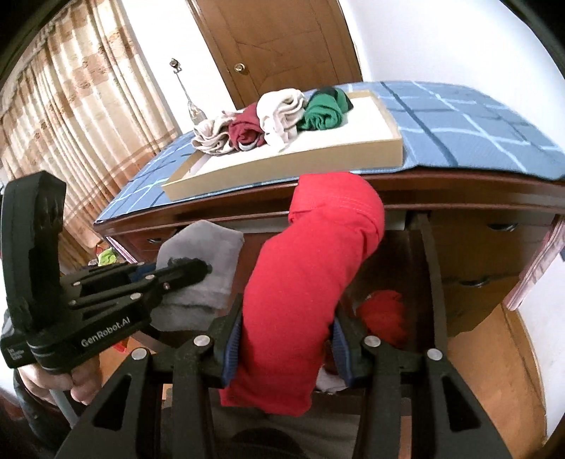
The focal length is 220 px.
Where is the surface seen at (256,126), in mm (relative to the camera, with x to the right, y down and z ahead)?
(-42, -170, 282)

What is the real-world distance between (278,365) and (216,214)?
25.7 cm

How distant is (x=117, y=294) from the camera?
10.0 cm

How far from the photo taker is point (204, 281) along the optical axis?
0.16 meters

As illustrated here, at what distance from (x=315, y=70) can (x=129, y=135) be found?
1371mm

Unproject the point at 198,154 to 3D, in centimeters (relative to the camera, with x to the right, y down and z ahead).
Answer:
(-15.4, -15.9, 34.4)

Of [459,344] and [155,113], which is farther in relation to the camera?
[155,113]

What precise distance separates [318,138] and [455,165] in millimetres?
182

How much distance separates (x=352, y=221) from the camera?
0.11 m

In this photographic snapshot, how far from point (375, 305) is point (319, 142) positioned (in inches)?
8.33

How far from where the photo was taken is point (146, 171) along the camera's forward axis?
1.866ft

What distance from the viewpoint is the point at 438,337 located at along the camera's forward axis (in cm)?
13.9

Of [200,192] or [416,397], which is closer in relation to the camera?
[416,397]

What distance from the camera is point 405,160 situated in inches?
6.94

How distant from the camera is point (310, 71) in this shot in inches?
43.04

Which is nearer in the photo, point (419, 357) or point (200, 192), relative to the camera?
point (419, 357)

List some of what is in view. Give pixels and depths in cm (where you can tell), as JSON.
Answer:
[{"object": "blue checked cloth", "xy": [459, 117]}, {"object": "brown wooden door", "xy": [279, 39]}, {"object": "round brass knob", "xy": [240, 68], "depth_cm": 104.2}, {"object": "slim clear glass bottle", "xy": [195, 109]}]

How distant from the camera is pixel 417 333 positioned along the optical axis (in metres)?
0.20
